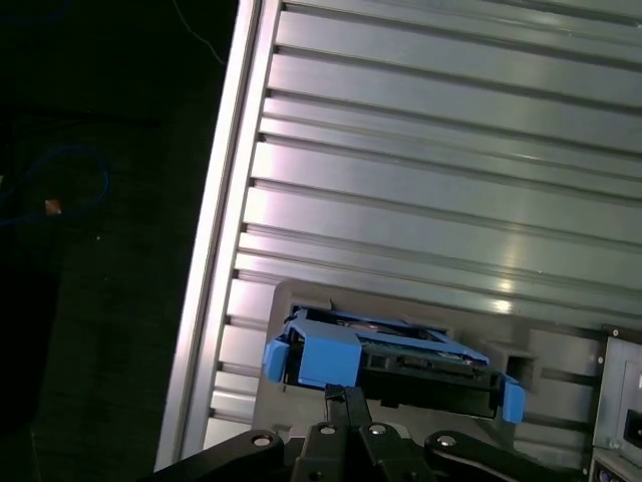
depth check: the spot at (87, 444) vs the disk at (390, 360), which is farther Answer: The spot at (87, 444)
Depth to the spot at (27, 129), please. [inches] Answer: 45.6 in
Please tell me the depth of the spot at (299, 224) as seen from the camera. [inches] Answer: 13.4 in
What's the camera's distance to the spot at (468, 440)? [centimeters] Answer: 10.7 cm
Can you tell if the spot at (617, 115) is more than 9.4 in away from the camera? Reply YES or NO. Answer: YES
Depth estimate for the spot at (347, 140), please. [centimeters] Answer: 34.4 cm
